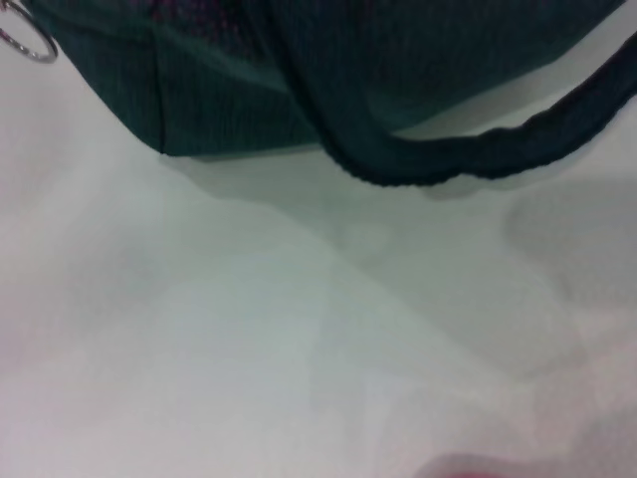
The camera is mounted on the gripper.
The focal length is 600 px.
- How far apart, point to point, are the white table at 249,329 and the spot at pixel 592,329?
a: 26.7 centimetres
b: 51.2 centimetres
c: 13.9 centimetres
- c
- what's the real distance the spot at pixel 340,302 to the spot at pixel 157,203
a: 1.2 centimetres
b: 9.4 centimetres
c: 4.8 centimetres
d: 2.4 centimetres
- b
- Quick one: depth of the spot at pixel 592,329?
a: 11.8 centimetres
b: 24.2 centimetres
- b
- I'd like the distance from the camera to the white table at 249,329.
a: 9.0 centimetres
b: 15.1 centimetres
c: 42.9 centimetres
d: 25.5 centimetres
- d
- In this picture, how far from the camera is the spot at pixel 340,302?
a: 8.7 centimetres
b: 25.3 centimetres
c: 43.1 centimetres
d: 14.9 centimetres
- b
